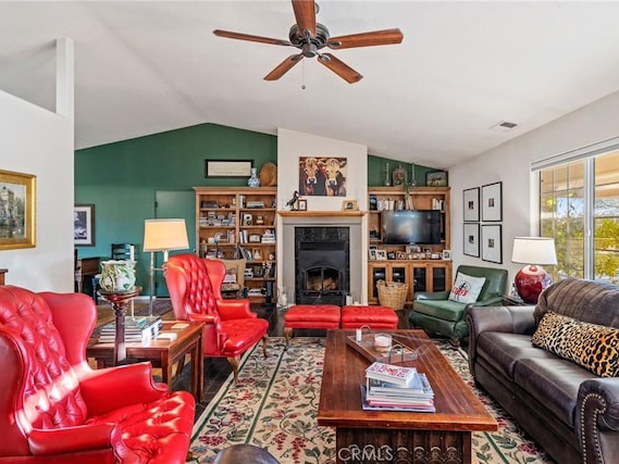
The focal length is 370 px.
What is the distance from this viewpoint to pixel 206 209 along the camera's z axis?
21.3 ft

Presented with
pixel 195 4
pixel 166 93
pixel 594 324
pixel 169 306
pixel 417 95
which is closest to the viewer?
pixel 594 324

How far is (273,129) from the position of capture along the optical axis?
20.7ft

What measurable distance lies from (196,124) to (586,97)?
5791 millimetres

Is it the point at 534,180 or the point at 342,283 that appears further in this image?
the point at 342,283

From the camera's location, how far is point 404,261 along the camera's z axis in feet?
20.3

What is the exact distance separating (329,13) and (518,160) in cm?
289

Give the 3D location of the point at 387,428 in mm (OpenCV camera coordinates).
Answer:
(365, 912, 1682)

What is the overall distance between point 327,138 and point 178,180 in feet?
9.36

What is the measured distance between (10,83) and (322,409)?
4.91m

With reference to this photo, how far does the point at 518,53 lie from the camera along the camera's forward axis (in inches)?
98.7

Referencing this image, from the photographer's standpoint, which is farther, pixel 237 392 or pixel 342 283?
pixel 342 283

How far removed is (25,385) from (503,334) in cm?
300

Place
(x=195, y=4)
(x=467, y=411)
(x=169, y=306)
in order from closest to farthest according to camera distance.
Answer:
(x=467, y=411)
(x=195, y=4)
(x=169, y=306)

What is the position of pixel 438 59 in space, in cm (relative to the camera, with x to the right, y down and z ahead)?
(102, -137, 284)

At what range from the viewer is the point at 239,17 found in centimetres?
288

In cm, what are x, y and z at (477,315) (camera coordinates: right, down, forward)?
(138, 69, 295)

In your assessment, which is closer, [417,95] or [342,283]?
[417,95]

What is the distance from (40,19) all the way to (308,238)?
422 centimetres

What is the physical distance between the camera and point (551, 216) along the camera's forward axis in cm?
372

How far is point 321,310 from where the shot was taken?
13.5 ft

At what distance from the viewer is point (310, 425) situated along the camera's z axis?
2.45 meters

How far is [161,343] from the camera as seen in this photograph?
2349mm
